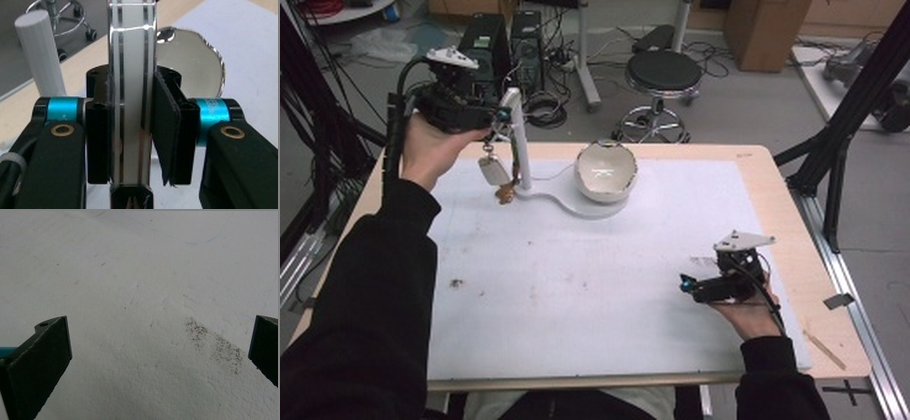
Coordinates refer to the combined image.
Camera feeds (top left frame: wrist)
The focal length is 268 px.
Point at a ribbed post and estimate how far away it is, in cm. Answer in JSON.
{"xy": [42, 56], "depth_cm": 15.9}
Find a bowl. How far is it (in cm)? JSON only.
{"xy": [197, 62], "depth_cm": 38.9}
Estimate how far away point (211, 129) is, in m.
0.072
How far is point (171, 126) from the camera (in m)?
0.075
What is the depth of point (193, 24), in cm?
53.9
